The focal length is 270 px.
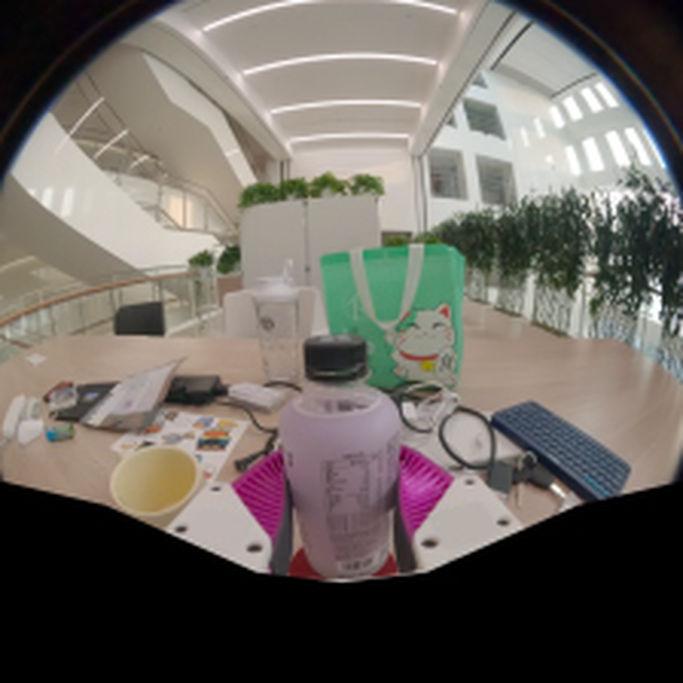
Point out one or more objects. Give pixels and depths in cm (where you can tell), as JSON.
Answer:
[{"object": "yellow cup", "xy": [150, 480], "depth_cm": 17.3}, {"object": "light table", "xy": [77, 474]}, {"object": "clear plastic water bottle", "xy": [339, 458]}, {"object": "black keyboard", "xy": [568, 449]}, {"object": "green bag", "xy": [397, 306], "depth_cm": 44.6}, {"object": "clear container", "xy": [269, 315]}]

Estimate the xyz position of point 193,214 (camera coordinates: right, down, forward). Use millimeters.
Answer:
(-3285, -2747, 4692)

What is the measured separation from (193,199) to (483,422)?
6386mm

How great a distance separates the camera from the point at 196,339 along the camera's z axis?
90.5 cm

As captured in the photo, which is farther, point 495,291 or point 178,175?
point 178,175

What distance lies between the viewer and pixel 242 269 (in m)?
2.84

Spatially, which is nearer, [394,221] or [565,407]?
[565,407]

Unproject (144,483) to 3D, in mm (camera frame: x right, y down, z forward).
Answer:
(-186, 135, 166)

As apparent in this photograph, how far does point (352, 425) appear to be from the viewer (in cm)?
9.1

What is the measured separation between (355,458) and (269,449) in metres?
0.27

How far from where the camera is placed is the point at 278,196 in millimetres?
2649

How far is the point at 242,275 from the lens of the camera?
286.0 centimetres

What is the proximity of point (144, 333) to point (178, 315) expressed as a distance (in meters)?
3.71

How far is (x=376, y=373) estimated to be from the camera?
19.19 inches

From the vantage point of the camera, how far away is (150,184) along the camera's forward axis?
3427mm

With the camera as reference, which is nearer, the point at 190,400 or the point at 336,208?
the point at 190,400

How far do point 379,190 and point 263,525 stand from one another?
3069mm

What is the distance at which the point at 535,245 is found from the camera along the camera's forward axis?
88.59 inches
